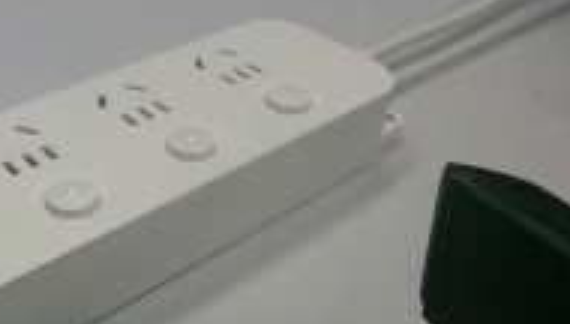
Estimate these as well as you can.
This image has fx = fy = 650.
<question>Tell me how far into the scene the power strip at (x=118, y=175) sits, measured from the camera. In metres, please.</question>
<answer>0.182 m.</answer>
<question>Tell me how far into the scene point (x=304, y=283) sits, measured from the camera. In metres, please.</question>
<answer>Somewhere near 0.200 m.</answer>
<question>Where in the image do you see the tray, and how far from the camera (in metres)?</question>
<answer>I can't spot any tray.</answer>
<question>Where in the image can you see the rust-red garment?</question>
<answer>I can't answer that: there isn't a rust-red garment in the photo.</answer>
